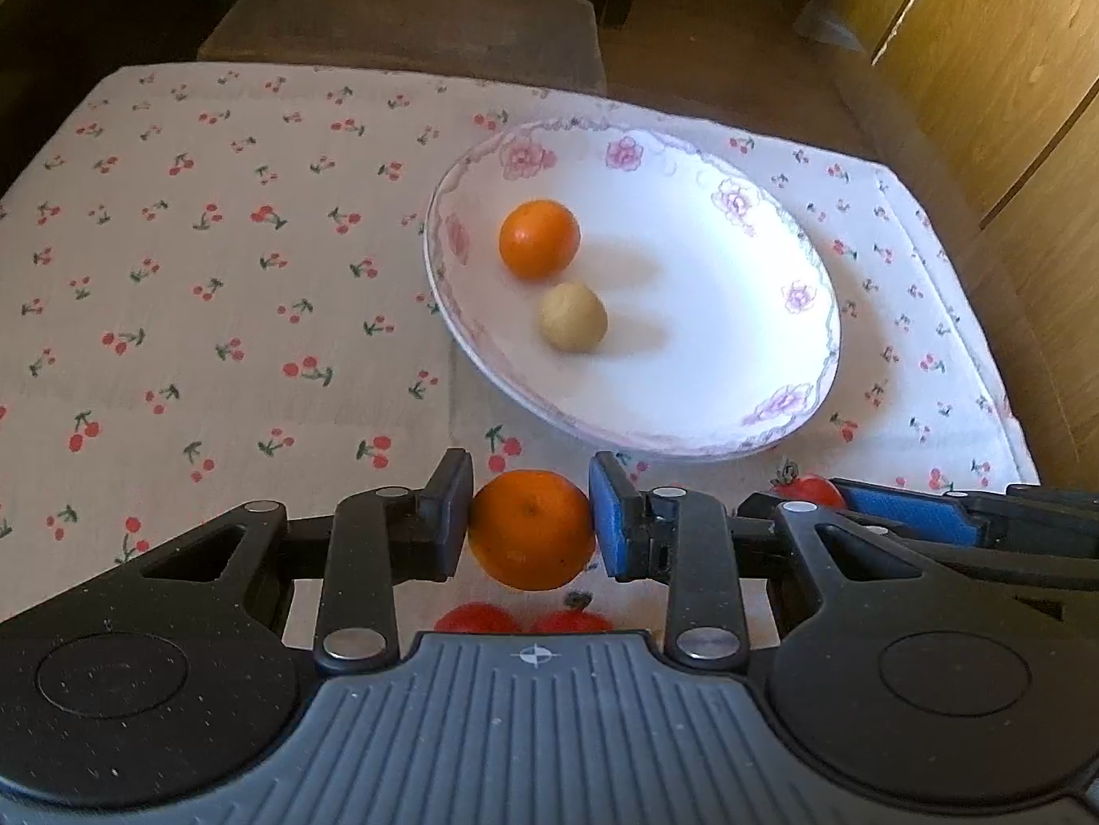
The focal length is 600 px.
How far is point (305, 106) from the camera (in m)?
0.306
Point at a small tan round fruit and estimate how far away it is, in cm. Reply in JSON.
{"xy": [574, 319], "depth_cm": 22.6}
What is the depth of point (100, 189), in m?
0.239
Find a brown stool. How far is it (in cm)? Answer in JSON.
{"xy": [407, 16], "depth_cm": 37.6}
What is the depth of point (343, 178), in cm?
28.1
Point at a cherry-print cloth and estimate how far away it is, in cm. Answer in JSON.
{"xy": [175, 308], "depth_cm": 21.4}
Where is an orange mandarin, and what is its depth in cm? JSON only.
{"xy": [533, 530], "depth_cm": 13.2}
